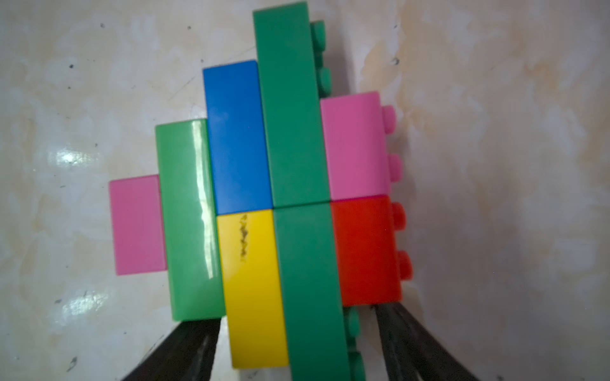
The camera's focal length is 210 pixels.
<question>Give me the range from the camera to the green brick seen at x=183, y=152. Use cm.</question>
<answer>I'd estimate 7.4 centimeters.</answer>
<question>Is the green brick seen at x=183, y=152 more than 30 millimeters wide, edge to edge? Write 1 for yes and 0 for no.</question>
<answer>0</answer>
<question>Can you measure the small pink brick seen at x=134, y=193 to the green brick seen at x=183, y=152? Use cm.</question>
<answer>That's roughly 2.2 centimeters.</answer>
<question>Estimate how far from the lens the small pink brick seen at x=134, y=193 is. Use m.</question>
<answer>That's 0.075 meters.</answer>
